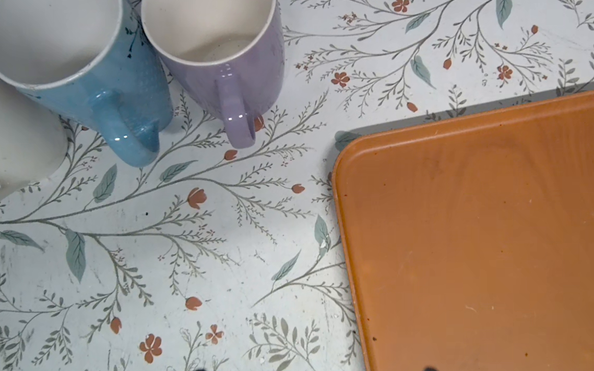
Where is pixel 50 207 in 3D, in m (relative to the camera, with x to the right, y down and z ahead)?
(-0.195, 0.017, 0.290)

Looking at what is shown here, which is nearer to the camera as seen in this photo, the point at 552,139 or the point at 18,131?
the point at 18,131

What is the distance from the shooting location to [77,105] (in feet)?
0.70

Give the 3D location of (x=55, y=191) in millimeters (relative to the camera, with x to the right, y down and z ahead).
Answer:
(-194, 4, 293)

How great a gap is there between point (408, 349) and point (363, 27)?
249 mm

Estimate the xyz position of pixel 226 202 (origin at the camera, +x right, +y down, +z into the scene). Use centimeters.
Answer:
(-5.4, 1.3, 27.9)

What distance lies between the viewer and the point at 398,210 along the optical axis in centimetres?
26.2

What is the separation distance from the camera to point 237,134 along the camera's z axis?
0.23 metres

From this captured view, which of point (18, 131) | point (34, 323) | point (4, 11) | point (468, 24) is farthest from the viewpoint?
point (468, 24)

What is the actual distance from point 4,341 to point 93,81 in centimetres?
19.8

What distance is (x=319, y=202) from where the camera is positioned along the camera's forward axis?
0.895 feet

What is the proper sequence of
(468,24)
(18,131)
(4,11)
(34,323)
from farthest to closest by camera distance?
(468,24), (34,323), (18,131), (4,11)

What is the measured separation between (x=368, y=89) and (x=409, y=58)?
4.6 cm

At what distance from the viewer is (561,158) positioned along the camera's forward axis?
10.35 inches

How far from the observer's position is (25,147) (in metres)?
0.25

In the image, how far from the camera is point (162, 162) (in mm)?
293

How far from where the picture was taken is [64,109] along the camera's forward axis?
21.9 centimetres

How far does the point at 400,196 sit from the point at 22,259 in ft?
0.96

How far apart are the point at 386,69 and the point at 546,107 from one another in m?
0.13

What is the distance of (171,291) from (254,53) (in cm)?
16.9

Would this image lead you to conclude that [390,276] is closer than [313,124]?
Yes

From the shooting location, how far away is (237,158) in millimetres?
289
